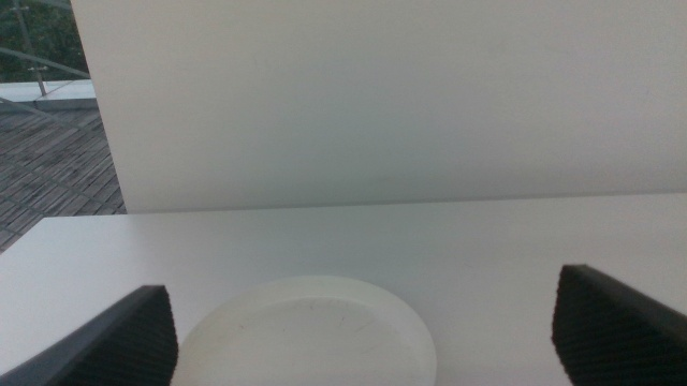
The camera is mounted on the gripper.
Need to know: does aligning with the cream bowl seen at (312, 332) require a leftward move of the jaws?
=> yes
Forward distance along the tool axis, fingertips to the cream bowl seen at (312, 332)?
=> 217 mm
